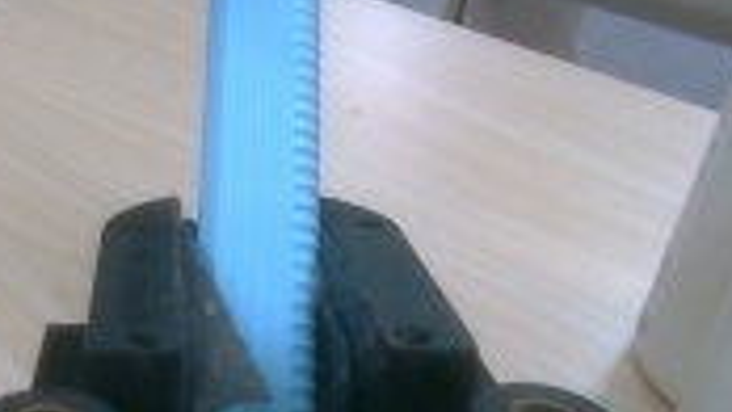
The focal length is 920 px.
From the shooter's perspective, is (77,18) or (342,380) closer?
(342,380)

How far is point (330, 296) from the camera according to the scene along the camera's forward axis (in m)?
0.081

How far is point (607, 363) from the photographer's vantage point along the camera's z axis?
1.040 ft

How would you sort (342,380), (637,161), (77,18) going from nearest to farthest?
(342,380)
(637,161)
(77,18)

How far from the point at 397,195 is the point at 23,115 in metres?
0.170

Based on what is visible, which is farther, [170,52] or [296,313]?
[170,52]

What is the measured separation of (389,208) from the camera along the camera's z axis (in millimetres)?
379

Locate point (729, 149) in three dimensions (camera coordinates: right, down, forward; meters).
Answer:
(0.094, -0.015, 0.272)

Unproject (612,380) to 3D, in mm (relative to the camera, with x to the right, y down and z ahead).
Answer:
(74, 55, 310)

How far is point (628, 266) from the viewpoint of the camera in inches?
14.67

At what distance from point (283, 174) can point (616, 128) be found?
418mm

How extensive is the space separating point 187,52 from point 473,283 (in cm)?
22.1

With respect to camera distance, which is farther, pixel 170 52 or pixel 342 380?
pixel 170 52

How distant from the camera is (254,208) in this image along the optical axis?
0.083 meters

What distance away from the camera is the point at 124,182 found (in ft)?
1.183

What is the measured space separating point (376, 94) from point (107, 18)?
0.162 meters

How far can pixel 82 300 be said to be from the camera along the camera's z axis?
0.960 feet

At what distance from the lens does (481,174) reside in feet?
1.372

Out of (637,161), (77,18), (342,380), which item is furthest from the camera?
(77,18)

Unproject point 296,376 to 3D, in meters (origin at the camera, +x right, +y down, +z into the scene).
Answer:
(-0.006, 0.015, 0.079)

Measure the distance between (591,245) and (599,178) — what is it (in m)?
0.060

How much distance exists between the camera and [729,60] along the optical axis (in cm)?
162.4

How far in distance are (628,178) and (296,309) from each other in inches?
14.86
